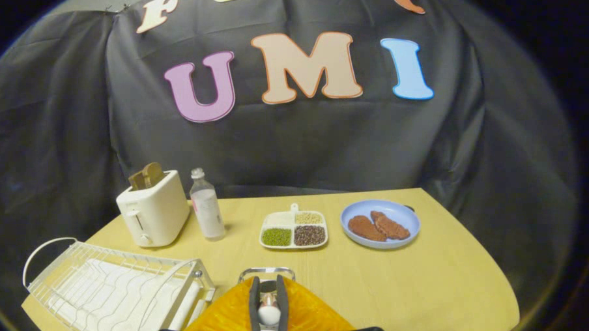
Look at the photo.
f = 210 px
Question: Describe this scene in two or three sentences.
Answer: A light yellow table stands in front of a dark cloth backdrop decorated with large colourful letters. On it are a white toaster holding brown slices, a bottle, a white wire rack, a divided dish of small grains or beans, and a blue plate with brown patties. Part of the gripper shows at the bottom edge, with orange-yellow material around it.

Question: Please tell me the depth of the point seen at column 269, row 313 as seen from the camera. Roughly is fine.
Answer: 83 mm

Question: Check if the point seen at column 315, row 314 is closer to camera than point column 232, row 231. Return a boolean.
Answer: true

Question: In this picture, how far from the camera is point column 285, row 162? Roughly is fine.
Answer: 797 mm

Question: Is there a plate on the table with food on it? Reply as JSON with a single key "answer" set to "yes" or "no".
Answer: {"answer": "yes"}

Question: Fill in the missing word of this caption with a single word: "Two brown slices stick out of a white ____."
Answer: toaster

